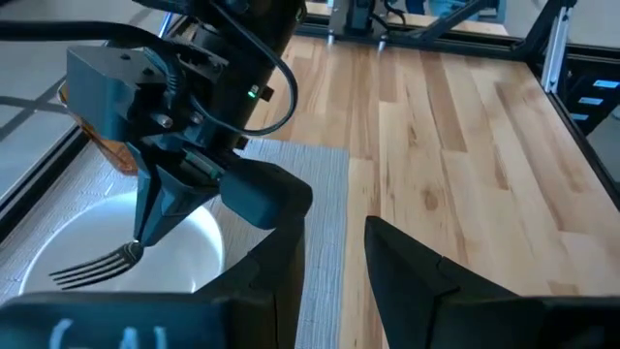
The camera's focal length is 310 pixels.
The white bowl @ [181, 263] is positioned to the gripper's left.
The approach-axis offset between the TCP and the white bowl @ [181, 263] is 0.179m.
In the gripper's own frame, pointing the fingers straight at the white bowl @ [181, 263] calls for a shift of 0.147m left and 0.140m down.
